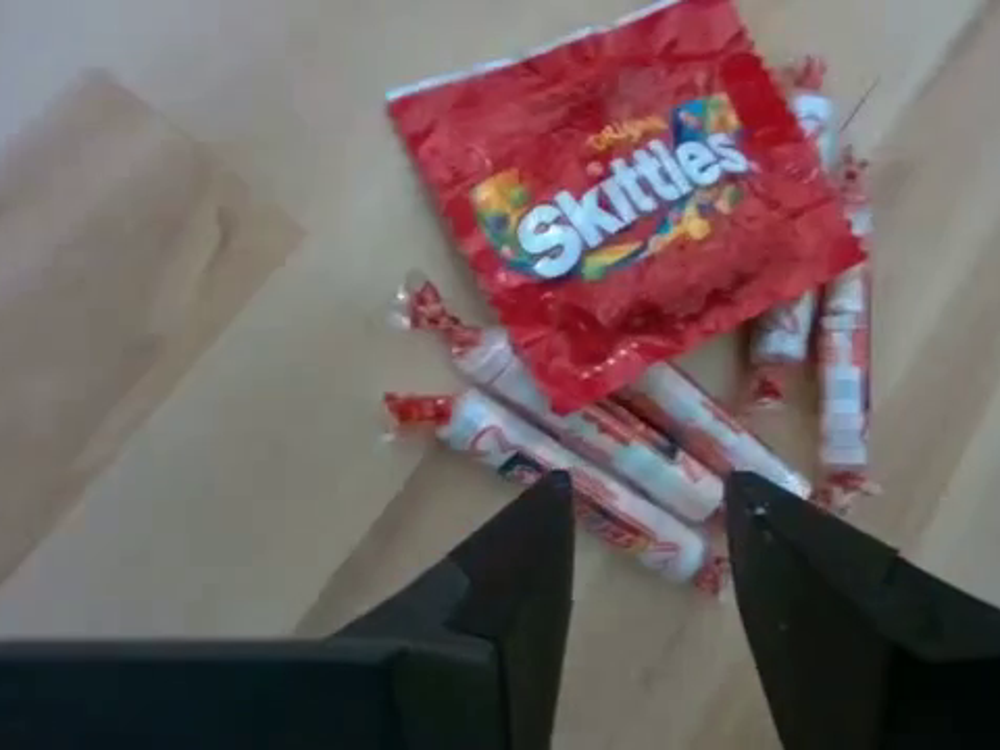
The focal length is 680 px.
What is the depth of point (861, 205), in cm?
16.2
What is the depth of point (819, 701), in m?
0.07
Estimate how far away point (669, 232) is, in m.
0.14
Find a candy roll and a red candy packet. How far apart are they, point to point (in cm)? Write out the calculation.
Candy roll: pixel (476, 426), depth ≈ 12.9 cm
Red candy packet: pixel (615, 155), depth ≈ 13.7 cm
Difference in the image plane ≈ 6.1 cm
Depth difference = 13.7 - 12.9 = 0.8 cm
Distance = sqrt(difference in the image plane^2 + depth difference^2) = sqrt(6.1^2 + 0.8^2) = 6.2 cm
